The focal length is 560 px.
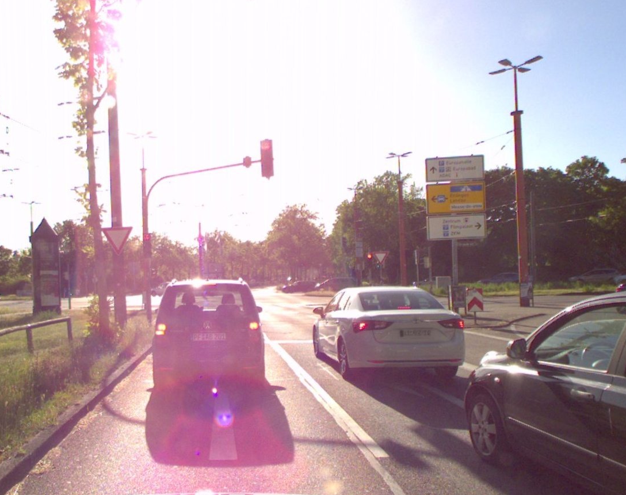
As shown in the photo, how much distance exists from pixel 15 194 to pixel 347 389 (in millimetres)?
17597

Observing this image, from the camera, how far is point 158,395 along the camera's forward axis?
24.4 feet

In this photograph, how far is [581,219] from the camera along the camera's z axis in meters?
65.5

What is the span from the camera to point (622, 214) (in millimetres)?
70245

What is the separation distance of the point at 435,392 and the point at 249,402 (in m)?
2.53

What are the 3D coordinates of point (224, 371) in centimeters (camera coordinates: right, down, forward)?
(-136, 183, 812)

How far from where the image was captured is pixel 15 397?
19.1ft

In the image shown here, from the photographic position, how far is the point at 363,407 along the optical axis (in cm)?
700

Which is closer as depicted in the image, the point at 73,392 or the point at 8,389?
the point at 8,389

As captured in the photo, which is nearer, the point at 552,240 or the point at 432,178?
the point at 432,178

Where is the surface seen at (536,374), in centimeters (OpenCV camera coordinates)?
(156, 93, 443)

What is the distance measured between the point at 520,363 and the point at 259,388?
14.2 feet

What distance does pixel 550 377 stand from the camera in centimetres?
430

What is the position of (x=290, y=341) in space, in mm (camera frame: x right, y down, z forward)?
(-711, 2453, 14747)

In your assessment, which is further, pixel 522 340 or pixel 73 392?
pixel 73 392

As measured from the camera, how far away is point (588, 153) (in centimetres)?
7645

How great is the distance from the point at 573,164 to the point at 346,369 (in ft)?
247

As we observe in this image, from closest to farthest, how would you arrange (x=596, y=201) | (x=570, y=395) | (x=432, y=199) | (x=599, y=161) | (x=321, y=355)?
(x=570, y=395) < (x=321, y=355) < (x=432, y=199) < (x=596, y=201) < (x=599, y=161)

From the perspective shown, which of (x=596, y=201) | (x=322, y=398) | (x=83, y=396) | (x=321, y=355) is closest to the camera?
(x=83, y=396)

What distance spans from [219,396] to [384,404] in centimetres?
214

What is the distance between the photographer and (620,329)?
3.81 meters

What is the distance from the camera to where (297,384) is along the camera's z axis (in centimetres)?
844

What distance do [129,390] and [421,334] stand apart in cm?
437
